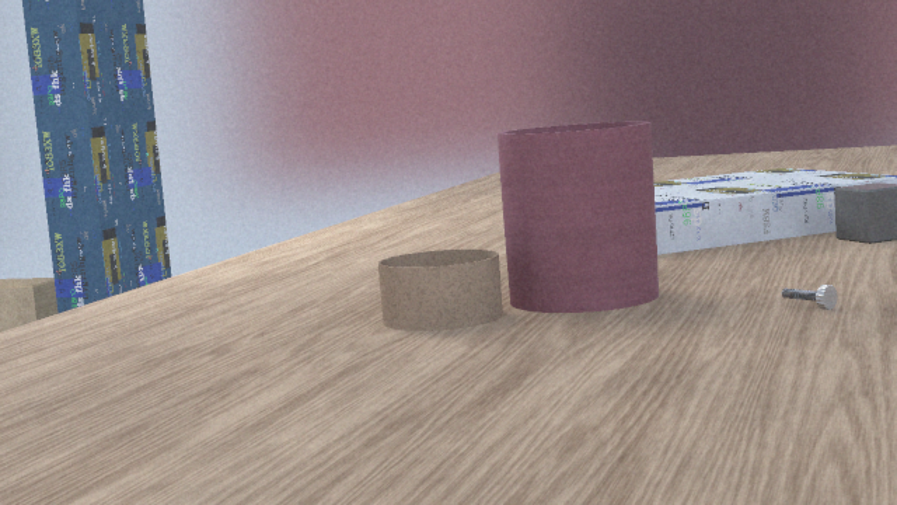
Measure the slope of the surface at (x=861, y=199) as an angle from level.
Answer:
roughly 89 degrees
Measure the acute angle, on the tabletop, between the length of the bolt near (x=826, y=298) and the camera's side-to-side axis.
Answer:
roughly 52 degrees
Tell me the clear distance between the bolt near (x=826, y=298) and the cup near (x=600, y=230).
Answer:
roughly 7.2 centimeters
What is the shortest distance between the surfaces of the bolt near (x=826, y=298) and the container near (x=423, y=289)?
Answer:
roughly 14.3 centimeters
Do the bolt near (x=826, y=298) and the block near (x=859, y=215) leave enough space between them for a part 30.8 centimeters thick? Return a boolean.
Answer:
false
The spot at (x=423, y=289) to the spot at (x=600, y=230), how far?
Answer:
roughly 9.7 centimeters
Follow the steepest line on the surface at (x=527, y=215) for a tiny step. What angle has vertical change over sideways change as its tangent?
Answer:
roughly 90 degrees
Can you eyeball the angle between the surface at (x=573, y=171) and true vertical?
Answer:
roughly 0 degrees
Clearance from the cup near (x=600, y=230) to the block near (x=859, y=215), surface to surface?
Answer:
roughly 19.1 centimeters
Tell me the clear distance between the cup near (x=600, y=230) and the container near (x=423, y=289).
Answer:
roughly 1.0 centimeters
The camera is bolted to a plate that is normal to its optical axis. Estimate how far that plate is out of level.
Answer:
roughly 83 degrees
